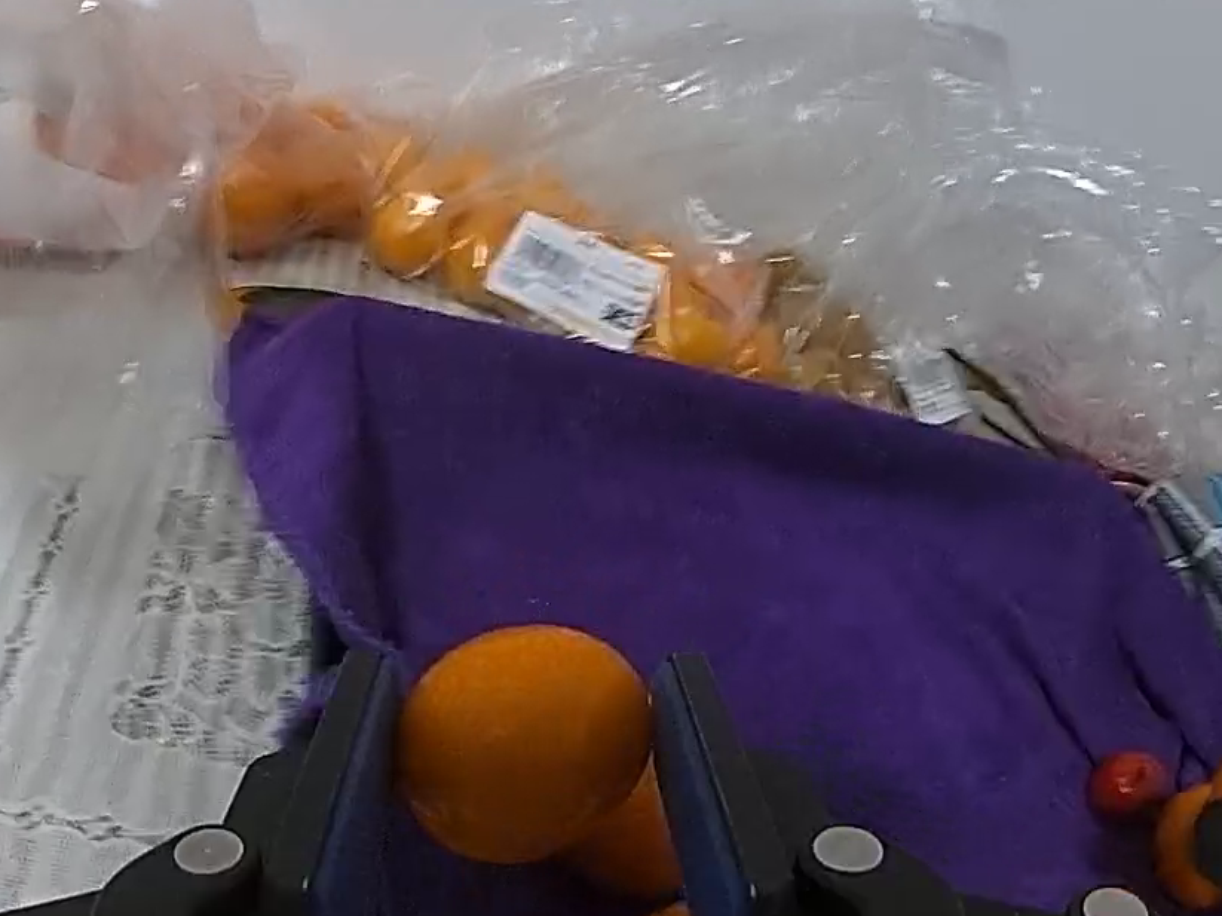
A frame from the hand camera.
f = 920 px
1. If columns are counted from the image's right edge, is the orange at (526, 731)'s column number minus the small red fruit at (1129, 786)'s negative or positive?
Positive.
2. Would it be a mistake to describe the orange at (526, 731) as being to the left of the small red fruit at (1129, 786) in this photo?
No.
3. If the image is split into two equal columns numbered 0 and 1 from the right, which holds the purple towel at (939, 618), column 1 or column 0?
Column 0.
